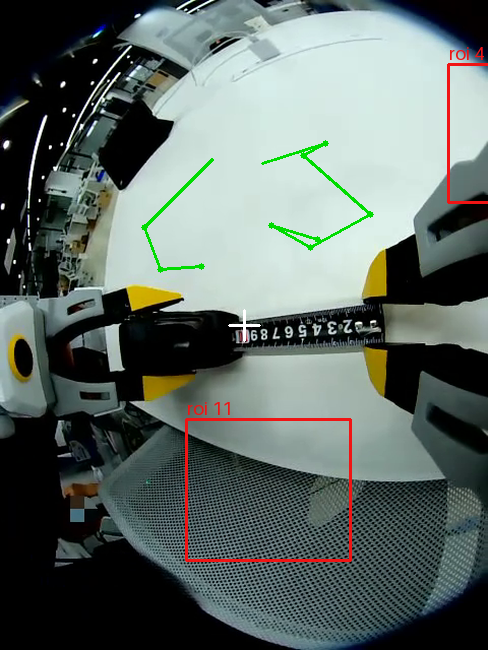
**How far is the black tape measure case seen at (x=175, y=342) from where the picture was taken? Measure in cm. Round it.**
It's roughly 15 cm from the lens.

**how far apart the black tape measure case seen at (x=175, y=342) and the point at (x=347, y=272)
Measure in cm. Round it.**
Best guess: 13 cm.

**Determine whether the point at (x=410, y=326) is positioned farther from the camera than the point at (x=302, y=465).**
nope

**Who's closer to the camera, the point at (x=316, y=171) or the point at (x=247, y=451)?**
The point at (x=316, y=171) is closer.

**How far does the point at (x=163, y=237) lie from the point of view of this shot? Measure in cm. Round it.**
That's 25 cm.

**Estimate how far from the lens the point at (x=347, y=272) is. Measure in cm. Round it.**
Estimated at 13 cm.

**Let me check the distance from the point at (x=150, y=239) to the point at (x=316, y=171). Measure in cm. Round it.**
25 cm

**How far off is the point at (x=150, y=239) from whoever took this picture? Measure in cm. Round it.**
27 cm or so.

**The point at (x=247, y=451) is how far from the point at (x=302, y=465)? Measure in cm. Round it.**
6 cm

